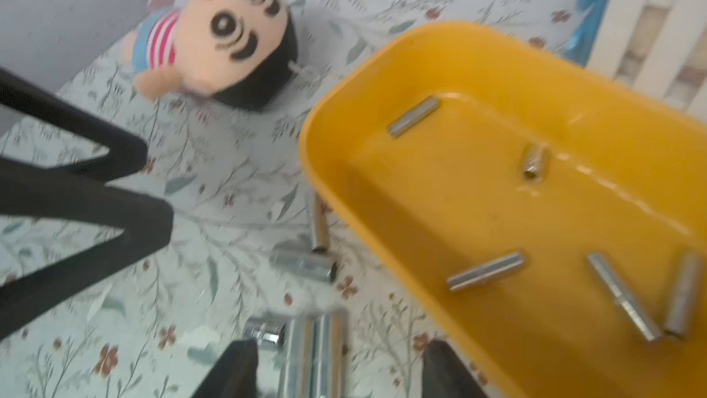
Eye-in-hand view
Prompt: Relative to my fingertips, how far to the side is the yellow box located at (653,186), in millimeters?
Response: Maybe 190 mm right.

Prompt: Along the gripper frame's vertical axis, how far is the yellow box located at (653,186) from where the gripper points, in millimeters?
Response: It's 34 mm down in the gripper's frame.

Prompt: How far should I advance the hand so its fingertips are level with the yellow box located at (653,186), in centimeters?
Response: Still 13.4 cm.

